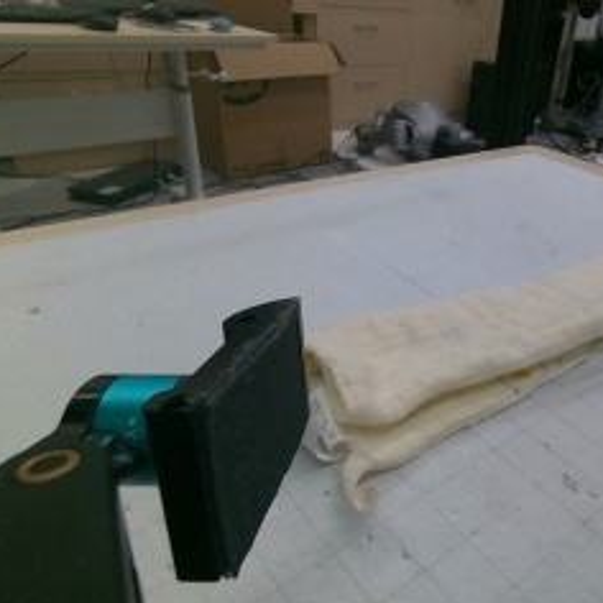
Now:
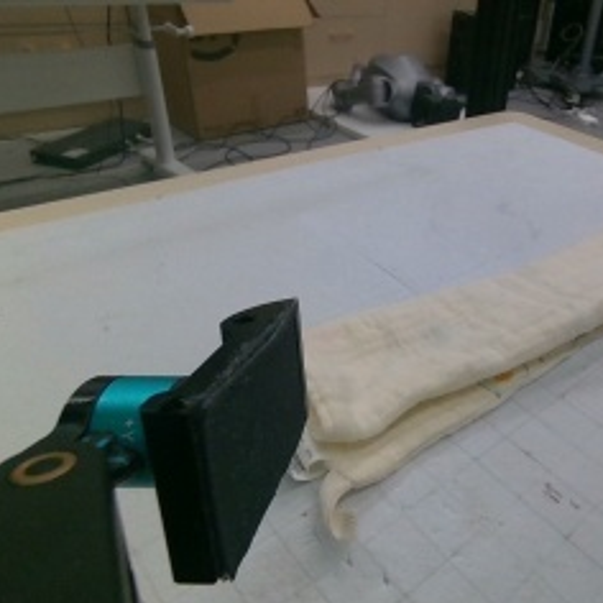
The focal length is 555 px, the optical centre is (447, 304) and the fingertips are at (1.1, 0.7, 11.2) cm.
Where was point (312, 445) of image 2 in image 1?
[336, 427]
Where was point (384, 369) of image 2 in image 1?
[406, 362]
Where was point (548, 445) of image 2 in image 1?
[566, 439]
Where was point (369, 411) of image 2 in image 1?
[391, 398]
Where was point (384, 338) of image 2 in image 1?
[406, 335]
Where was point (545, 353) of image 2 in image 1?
[563, 354]
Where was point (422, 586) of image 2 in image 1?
[441, 562]
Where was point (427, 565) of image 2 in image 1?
[446, 544]
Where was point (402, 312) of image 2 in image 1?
[424, 313]
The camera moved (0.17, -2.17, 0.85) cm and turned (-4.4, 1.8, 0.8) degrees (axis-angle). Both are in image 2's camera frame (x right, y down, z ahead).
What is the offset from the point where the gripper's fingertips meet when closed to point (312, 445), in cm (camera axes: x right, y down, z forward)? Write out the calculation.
Same point in image 1: (336, 427)
Lens distortion: small
Corrected for the turn = (336, 427) rotated by (4.4, -1.8, -0.8) degrees = (321, 385)
Parallax in y = 385 − 445 = -60 px
Pixels from centre = 385 − 304 = 81 px
Depth = (focal length × move down − pixels from centre × move ahead) ÷ parallax = (555 × (-2.17) − 81 × 0.85) ÷ (-60) = (-1204.35 − 68.85) ÷ (-60) = -1273.2 ÷ (-60) = 21.2 cm
Right of the camera = (x − centre x) × depth ÷ focal length = (312 − 447) × 21.2 ÷ 555 = -5.2 cm
Down from the camera = (y − centre y) × depth ÷ focal length = (445 − 304) × 21.2 ÷ 555 = 5.4 cm
From the fingertips = (right, down, depth) − fingertips = (-5.2, 5.4, 21.2) − (1.1, 0.7, 11.2) = (-6.3, 4.7, 10.0) cm
Would closing now pinch that exact spot? no
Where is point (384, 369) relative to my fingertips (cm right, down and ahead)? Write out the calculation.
Same point in image 1: (406, 362)
Lens distortion: small
Corrected for the turn = (406, 362) rotated by (4.4, -1.8, -0.8) degrees = (389, 320)
Parallax in y = 320 − 369 = -49 px
Pixels from centre = 320 − 304 = 16 px
Depth = (focal length × move down − pixels from centre × move ahead) ÷ parallax = (555 × (-2.17) − 16 × 0.85) ÷ (-49) = (-1204.35 − 13.6) ÷ (-49) = -1217.95 ÷ (-49) = 24.9 cm
Right of the camera = (x − centre x) × depth ÷ focal length = (384 − 447) × 24.9 ÷ 555 = -2.8 cm
Down from the camera = (y − centre y) × depth ÷ focal length = (369 − 304) × 24.9 ÷ 555 = 2.9 cm
From the fingertips = (right, down, depth) − fingertips = (-2.8, 2.9, 24.9) − (1.1, 0.7, 11.2) = (-3.9, 2.2, 13.7) cm
Would closing now pinch that exact spot? no
